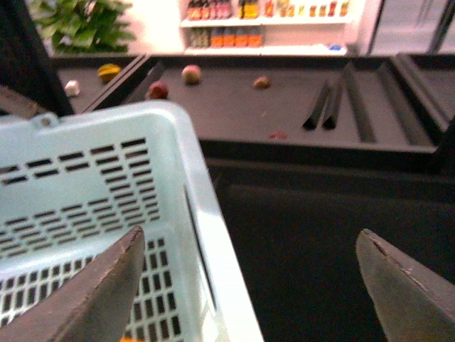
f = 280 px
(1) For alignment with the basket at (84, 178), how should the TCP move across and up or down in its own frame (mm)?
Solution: The gripper should go 164 millimetres left and 87 millimetres down.
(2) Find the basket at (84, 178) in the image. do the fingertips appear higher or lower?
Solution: In the image, the fingertips appear lower than the basket at (84, 178).
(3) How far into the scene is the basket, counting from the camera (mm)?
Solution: Estimated at 304 millimetres.
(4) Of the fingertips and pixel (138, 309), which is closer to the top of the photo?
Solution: The fingertips are nearer the top of the photo than pixel (138, 309).
